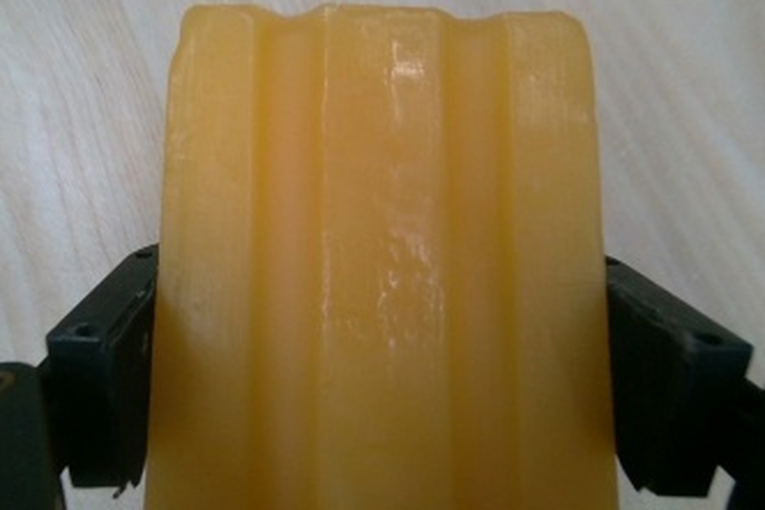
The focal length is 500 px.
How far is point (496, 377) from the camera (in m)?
0.074
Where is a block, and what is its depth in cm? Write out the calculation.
Pixel: (383, 243)
Opposite edges: (160, 257), (600, 257)
Span in the image = 600 - 160 = 440 px
Physical span: about 6.8 cm
Depth = focal length * physical span / span in the image = 500 * 6.8 / 440 = 7.7 cm
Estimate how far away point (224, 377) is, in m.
0.074
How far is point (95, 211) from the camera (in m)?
0.112
